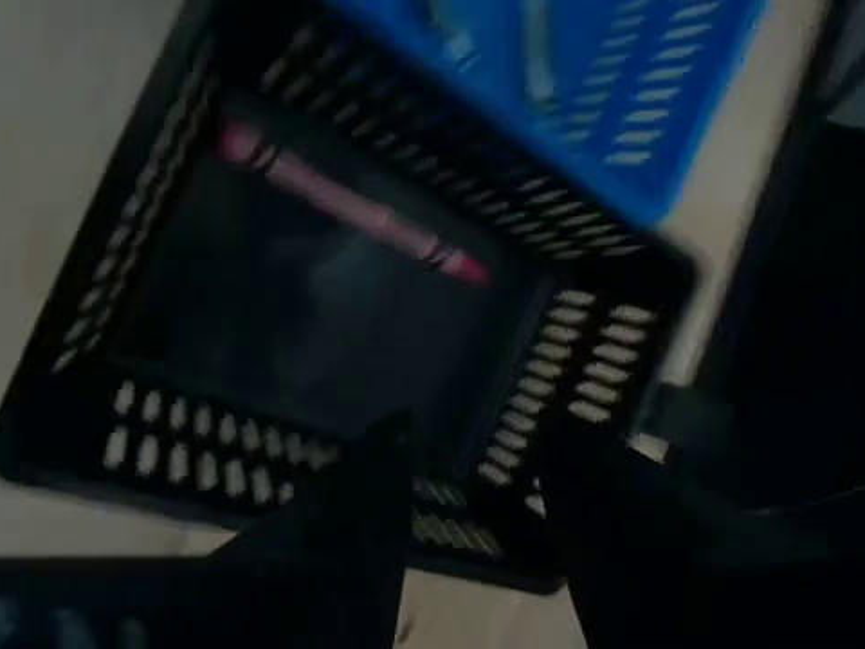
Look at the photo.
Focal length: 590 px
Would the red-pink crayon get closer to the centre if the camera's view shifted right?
no
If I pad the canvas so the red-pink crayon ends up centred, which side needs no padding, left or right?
right
